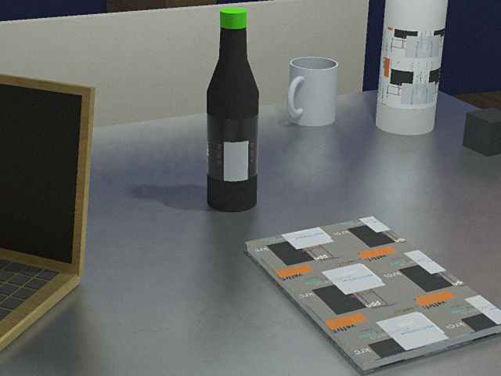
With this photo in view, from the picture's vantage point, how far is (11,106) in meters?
0.805

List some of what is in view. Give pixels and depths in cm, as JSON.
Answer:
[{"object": "mug", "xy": [312, 91], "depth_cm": 122.9}]

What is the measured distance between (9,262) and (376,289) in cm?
36.5

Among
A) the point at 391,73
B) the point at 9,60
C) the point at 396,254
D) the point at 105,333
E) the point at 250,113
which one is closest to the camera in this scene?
the point at 105,333

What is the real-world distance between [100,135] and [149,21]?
1.027 feet

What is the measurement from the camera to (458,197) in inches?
40.07

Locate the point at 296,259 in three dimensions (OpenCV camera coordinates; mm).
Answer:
(47, 73, 844)

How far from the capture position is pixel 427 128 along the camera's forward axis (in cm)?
122.9

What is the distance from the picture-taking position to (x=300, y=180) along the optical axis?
1.059m

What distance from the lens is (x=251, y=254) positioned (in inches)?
34.29

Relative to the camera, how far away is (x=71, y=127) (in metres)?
0.784

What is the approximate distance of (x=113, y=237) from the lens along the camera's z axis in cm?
90.5

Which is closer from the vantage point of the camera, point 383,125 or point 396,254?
point 396,254

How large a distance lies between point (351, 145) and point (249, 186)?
267mm

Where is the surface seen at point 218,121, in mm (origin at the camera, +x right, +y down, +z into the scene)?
(-36, -75, 927)

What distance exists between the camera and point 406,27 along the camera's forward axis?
1.161m

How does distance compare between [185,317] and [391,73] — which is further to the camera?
[391,73]

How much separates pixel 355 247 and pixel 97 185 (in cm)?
35.2
